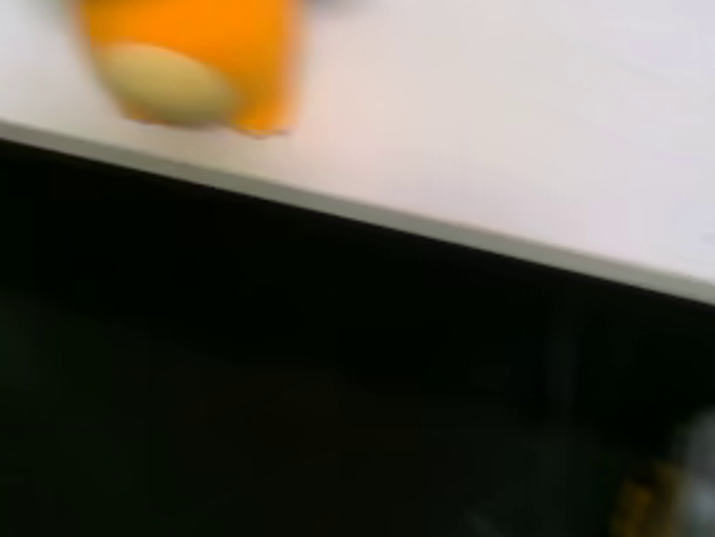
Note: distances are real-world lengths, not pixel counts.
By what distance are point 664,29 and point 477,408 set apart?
0.150 m

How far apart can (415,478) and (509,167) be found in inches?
4.80

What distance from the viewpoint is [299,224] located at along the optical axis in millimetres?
370

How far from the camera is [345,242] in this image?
36.5 cm

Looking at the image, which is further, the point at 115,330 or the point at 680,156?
the point at 115,330

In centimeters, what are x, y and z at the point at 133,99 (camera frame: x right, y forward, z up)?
(-6.6, 25.0, 4.9)

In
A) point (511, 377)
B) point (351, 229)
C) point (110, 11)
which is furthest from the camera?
point (351, 229)

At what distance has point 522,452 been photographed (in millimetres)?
318

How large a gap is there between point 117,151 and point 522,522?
0.641ft

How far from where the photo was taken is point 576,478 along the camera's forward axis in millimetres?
313

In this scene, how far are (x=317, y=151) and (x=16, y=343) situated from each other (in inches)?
6.35

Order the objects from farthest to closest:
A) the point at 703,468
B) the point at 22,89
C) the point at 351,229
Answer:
the point at 351,229 → the point at 22,89 → the point at 703,468

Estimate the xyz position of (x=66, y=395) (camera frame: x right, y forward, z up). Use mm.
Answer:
(-118, 332, -52)

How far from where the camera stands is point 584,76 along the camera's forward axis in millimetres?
287

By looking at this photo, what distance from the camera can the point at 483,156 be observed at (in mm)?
273

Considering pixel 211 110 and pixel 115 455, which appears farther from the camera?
pixel 115 455

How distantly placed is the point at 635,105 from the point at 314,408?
0.159 m

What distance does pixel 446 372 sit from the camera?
0.335m

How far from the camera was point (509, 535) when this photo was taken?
11.92 inches

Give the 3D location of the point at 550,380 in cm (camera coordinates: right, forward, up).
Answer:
(7.6, 33.3, -4.5)

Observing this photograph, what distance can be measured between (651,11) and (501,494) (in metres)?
0.178

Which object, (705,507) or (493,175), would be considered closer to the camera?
(705,507)

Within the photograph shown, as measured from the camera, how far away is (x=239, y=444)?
321 mm
